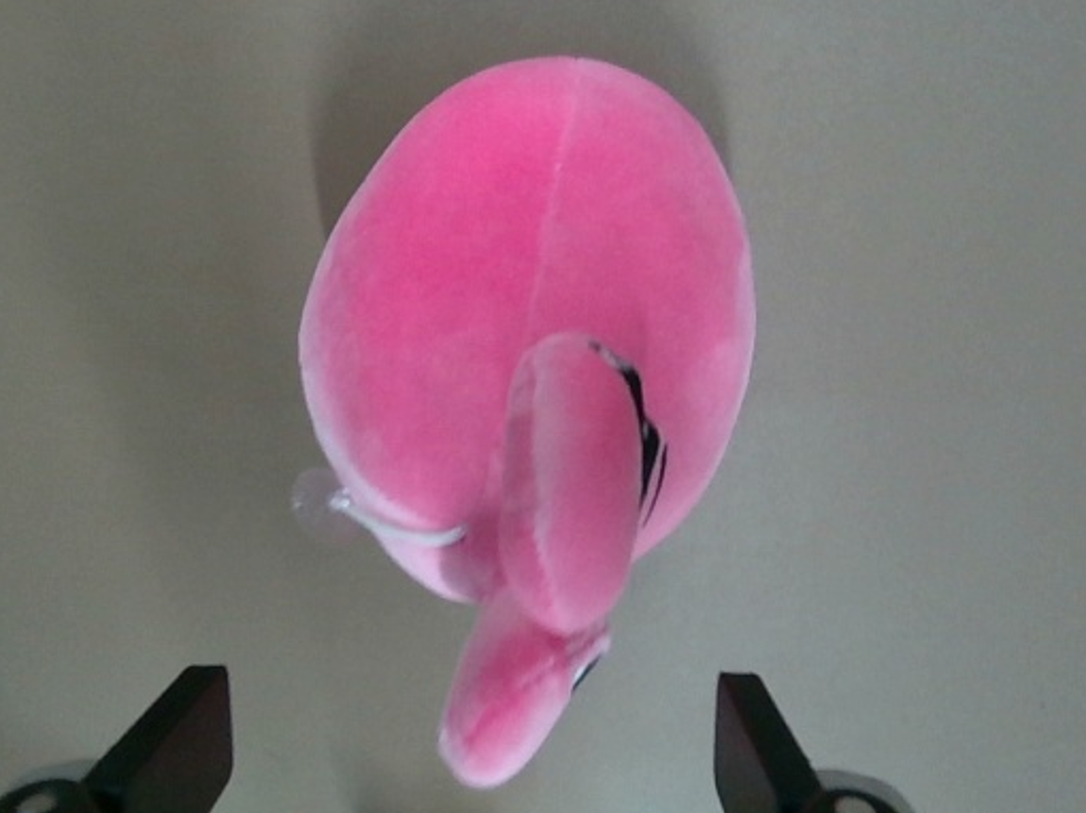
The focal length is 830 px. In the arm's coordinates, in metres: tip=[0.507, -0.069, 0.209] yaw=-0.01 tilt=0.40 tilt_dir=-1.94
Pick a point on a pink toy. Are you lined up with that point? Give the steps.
Pink toy: pixel (531, 316)
Going straight down, the gripper lands at: (504, 604)
Gap right in the picture ≈ 0.003 m
Gap up in the picture ≈ 0.060 m
Picture right, in the arm's axes = (cos(yaw), sin(yaw)) = (cos(-0.01), sin(-0.01)) = (1.000, -0.010)
Picture up, in the arm's axes = (-sin(yaw), cos(yaw)) = (0.010, 1.000)
Move = gap right · picture right + gap up · picture up = 0.003 · (1.000, -0.010) + 0.060 · (0.010, 1.000) = (0.004, 0.060) m
Target = tip + move = (0.507, -0.069) + (0.004, 0.060) = (0.511, -0.009) m
Length of the move = √(0.004² + 0.060²) = 0.060 m
Lined up (within 0.02 m)? 0.060 ≥ 0.02, so no
